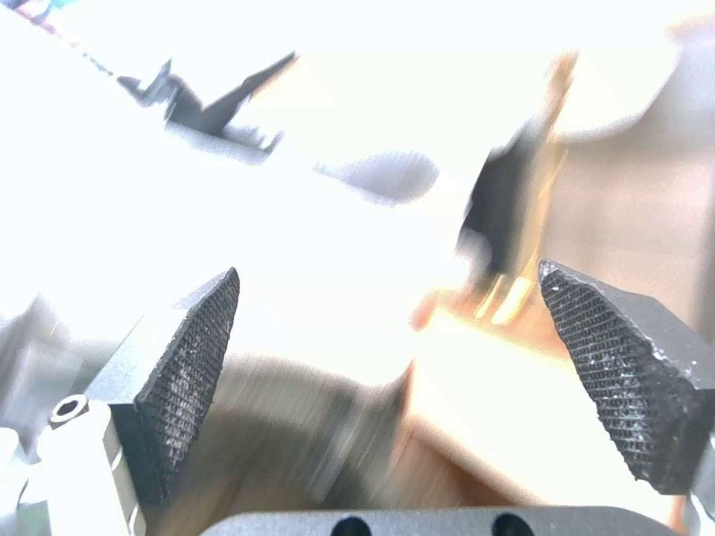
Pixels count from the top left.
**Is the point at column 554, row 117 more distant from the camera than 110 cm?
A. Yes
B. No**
B.

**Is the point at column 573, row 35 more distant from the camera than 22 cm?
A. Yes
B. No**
A.

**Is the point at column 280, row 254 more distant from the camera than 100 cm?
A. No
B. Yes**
A.

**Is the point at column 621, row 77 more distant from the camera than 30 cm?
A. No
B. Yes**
B.

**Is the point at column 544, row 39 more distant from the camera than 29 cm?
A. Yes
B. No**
A.

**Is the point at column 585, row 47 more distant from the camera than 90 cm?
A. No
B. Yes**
A.

